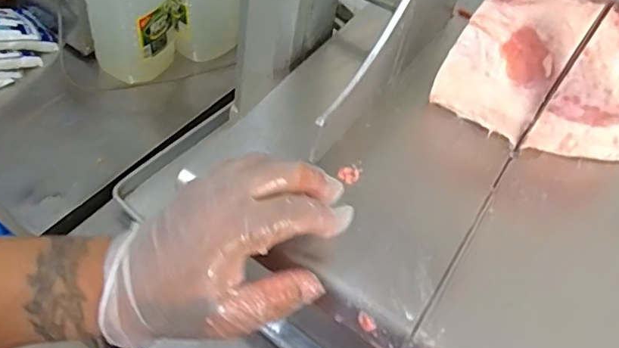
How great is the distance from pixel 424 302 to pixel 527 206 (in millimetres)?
123

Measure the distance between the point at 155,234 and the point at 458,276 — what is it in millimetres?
197

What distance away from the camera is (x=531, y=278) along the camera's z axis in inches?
14.81

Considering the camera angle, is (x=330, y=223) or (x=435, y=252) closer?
(x=330, y=223)

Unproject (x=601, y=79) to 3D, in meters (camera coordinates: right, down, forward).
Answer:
(0.204, -0.070, 0.397)

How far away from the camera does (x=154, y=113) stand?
1.011 metres

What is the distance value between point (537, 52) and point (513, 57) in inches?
0.65

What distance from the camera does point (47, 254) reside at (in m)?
0.317

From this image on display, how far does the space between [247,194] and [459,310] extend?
0.497 feet

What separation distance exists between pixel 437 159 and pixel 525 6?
0.133m

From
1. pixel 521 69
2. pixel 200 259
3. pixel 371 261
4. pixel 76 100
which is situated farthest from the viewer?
pixel 76 100

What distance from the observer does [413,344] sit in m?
0.338

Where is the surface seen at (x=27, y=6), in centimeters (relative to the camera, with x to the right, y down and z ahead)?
(-61.6, -36.4, 103.6)

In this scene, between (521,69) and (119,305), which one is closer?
(119,305)

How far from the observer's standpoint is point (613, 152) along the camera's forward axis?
44.4 centimetres

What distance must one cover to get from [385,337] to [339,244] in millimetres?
64

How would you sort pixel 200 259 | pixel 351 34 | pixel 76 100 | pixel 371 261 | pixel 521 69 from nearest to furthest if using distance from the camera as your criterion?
pixel 200 259
pixel 371 261
pixel 521 69
pixel 351 34
pixel 76 100

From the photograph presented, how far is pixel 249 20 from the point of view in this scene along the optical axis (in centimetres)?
48.1

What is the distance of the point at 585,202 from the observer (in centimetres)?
42.4

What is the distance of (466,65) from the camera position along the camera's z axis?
1.422 ft

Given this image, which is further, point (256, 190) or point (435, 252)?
point (435, 252)

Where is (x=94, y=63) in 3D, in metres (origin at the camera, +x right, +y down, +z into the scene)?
(-0.448, -0.228, 1.020)

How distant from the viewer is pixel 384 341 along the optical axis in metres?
0.345
